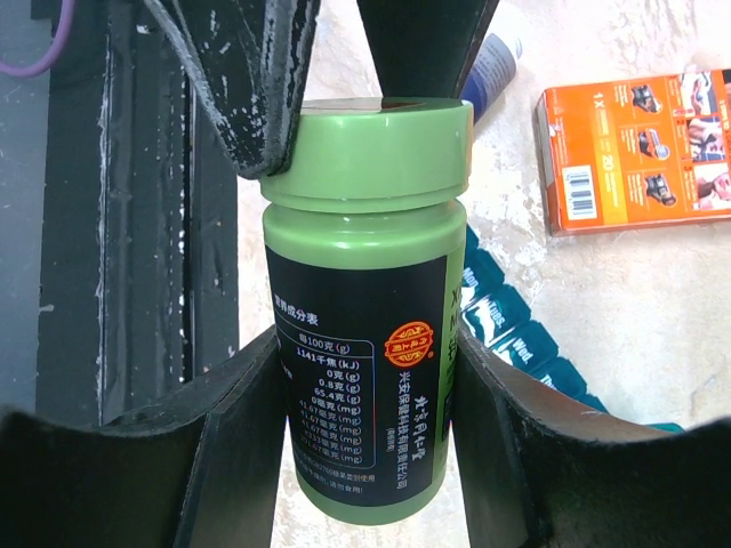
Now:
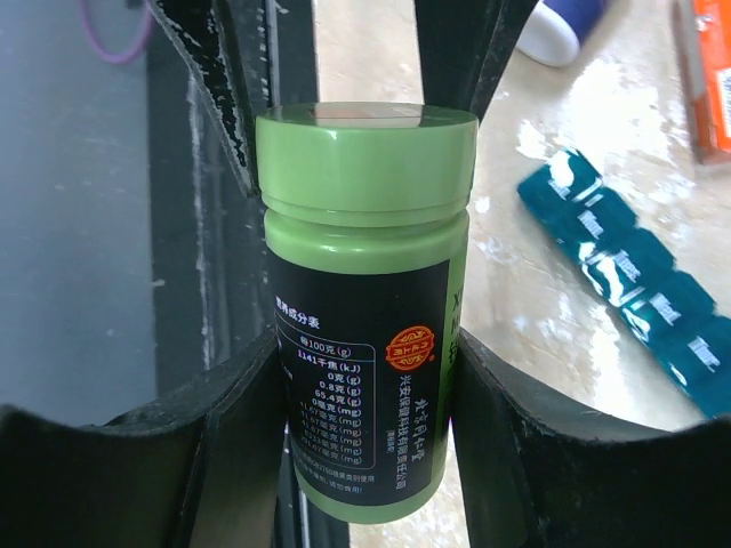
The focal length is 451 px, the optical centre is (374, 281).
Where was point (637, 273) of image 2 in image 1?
[503, 320]
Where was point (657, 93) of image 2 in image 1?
[521, 176]
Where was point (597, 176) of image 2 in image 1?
[475, 239]
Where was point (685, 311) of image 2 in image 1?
[537, 352]
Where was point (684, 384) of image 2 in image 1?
hidden
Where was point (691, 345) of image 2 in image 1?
[541, 380]
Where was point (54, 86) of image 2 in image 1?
out of view
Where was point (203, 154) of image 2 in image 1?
[110, 180]
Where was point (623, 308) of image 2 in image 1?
[491, 349]
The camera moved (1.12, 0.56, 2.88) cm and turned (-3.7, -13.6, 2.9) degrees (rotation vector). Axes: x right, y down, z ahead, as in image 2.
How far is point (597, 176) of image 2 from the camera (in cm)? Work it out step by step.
Same point in image 1: (475, 239)
Lens distortion: small
Without the rotation = (475, 239) rotated by (3.7, 13.6, -2.9) degrees = (594, 196)
Shift in y = 196 - 176 = 20 px
Pixels from centre = 196 - 281 = -85 px
Depth = (focal length * move down - pixels from centre * move ahead) / shift = (451 * 0.56 - (-85) * 2.88) / 20 = (252.56 - (-244.8)) / 20 = 497.36 / 20 = 24.9 cm
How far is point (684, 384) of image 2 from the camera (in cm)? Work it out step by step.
Same point in image 1: hidden, so can't triangulate
Estimated depth ≈ 22.6 cm
